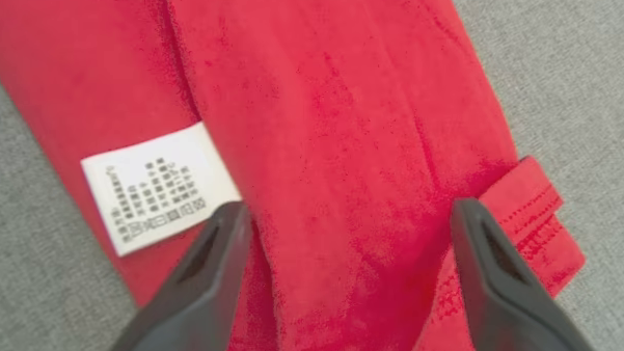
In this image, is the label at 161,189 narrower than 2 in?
yes
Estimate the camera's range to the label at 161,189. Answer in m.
0.126 m
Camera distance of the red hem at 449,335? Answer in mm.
137 mm
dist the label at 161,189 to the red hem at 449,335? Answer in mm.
84 mm
